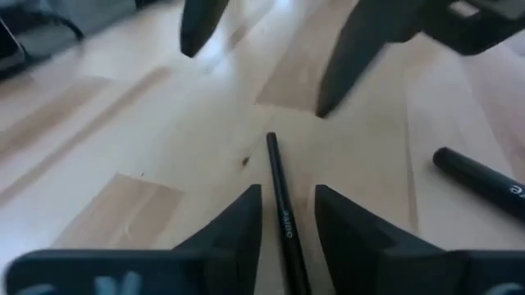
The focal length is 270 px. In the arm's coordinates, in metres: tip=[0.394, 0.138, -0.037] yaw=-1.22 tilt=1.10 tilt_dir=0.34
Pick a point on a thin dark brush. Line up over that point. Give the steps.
Thin dark brush: at (280, 197)
Where the gripper would land: (289, 193)
Gap right in the image ≈ -0.004 m
Gap up in the image ≈ -0.003 m
Image right, in the arm's axes = (cos(yaw), sin(yaw)) = (cos(-1.22), sin(-1.22)) = (0.344, -0.939)
Image up, in the arm's axes = (-sin(yaw), cos(yaw)) = (0.939, 0.344)
Move = gap right · image right + gap up · image up = -0.004 · (0.344, -0.939) + (-0.003) · (0.939, 0.344) = (-0.004, 0.003) m
Goal = tip + move = (0.394, 0.138) + (-0.004, 0.003) = (0.390, 0.141) m
Distance to move = √((-0.004)² + 0.003²) = 0.005 m
Lined up to begin with (within 0.02 m)? 0.005 < 0.02, so yes
